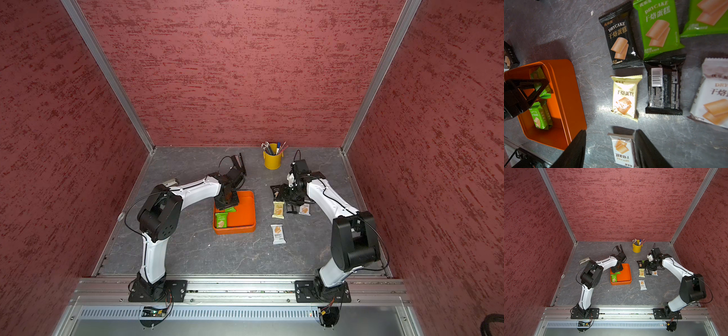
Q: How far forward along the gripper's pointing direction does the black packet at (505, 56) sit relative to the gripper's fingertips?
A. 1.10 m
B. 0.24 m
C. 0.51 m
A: B
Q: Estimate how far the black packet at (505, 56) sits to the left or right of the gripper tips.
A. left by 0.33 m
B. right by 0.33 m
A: A
